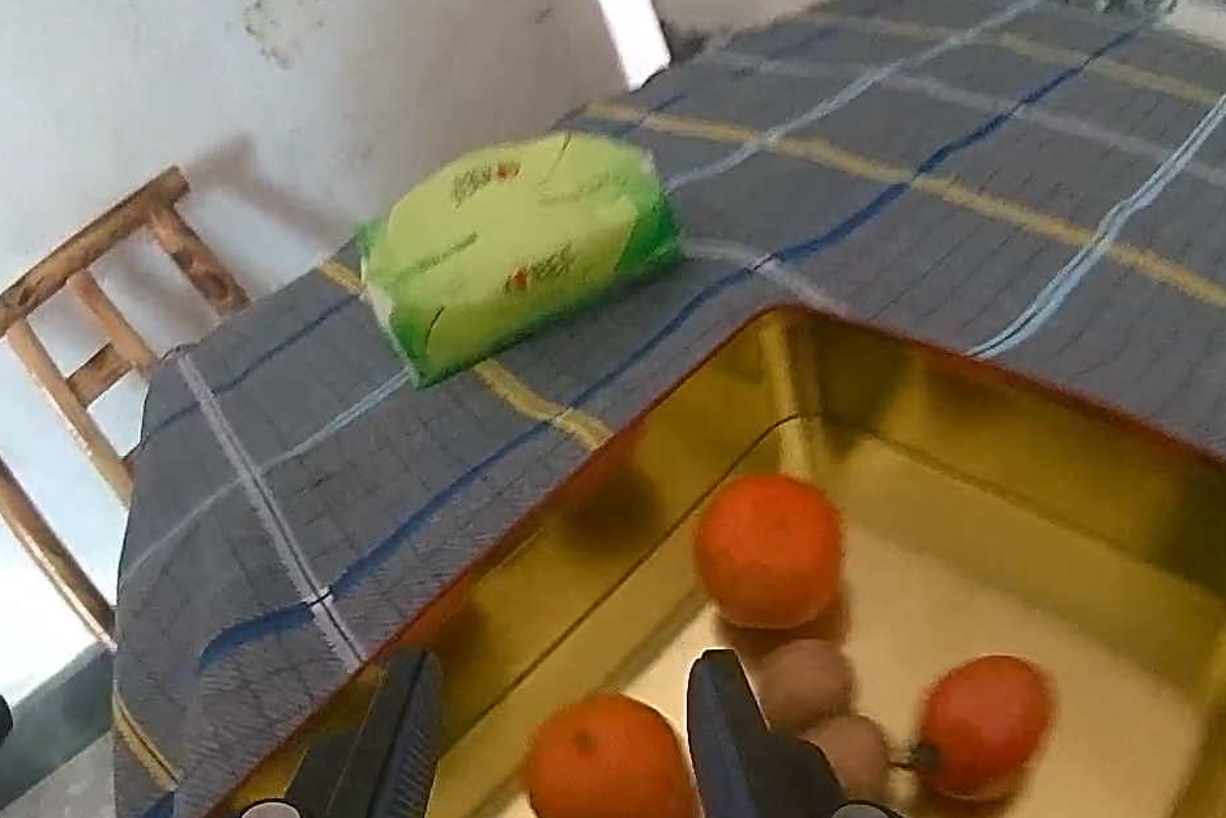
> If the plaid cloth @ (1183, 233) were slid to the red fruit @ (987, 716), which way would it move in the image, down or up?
down
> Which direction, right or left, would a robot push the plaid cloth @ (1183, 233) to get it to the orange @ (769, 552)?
left
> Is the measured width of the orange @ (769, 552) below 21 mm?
nope
